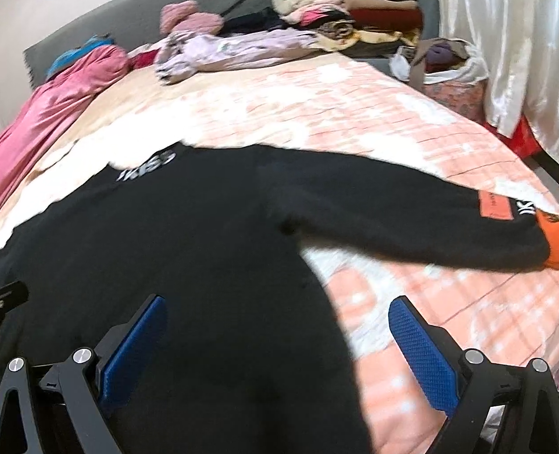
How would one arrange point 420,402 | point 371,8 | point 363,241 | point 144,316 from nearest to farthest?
1. point 144,316
2. point 420,402
3. point 363,241
4. point 371,8

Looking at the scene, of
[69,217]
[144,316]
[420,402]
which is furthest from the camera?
[69,217]

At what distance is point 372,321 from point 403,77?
1.467 meters

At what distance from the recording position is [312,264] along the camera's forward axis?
0.226 meters

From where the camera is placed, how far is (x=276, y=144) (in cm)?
37.8

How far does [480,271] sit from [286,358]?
18.7 cm

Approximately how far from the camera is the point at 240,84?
629 mm

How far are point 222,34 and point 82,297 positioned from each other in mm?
1789

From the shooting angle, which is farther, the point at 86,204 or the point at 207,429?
the point at 86,204

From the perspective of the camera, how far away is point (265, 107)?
48.2cm

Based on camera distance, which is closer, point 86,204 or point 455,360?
point 455,360

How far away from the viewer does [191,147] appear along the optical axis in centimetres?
37.6

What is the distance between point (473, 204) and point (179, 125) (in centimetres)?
51.0

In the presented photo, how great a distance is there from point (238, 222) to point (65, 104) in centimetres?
114.0

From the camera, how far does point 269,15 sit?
144.9 cm

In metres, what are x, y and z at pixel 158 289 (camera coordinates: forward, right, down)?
(0.221, -0.107, 0.055)

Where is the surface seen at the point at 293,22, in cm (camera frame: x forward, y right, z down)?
(133.7, 9.0, -125.8)

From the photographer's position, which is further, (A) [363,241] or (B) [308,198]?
(B) [308,198]

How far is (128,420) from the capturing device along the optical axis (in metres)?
0.145

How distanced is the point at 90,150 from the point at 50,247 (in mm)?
347

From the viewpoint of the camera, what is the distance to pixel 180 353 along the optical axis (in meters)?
0.180

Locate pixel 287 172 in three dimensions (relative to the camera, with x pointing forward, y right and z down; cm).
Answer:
(30.9, 0.9, -6.2)

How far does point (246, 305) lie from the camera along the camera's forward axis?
0.660 ft
